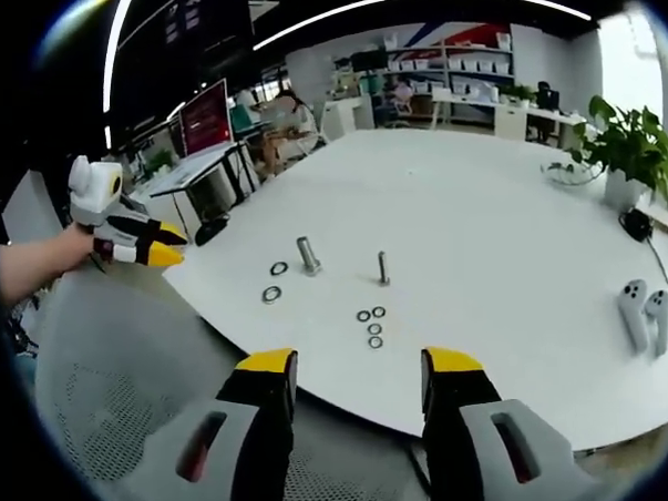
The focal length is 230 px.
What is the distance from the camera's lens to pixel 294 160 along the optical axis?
253.0cm

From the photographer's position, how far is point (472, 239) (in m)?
0.366

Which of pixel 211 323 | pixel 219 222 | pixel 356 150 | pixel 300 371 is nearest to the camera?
pixel 300 371

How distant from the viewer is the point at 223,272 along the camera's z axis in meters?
0.461

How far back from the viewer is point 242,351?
1.014 feet

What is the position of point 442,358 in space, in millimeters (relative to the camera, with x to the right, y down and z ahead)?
(47, 47, 86)

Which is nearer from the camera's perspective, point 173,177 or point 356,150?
point 173,177

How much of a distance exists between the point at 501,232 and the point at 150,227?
57.5 cm

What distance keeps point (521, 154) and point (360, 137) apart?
744 millimetres

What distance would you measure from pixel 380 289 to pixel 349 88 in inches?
197.57

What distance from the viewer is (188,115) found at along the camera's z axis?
0.732 metres

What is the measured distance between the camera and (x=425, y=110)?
13.265 feet

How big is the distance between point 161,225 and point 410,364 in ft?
1.227

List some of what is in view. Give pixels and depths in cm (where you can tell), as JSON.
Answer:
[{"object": "potted plant", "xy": [630, 149]}, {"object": "mesh chair", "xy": [110, 426]}, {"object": "thick stud", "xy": [308, 255], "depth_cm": 37.5}]

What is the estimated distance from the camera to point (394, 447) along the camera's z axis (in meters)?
0.171

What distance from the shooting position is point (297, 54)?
14.127ft

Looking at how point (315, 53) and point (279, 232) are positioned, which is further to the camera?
point (315, 53)

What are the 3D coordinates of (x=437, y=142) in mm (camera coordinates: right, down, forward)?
(415, -443, 816)
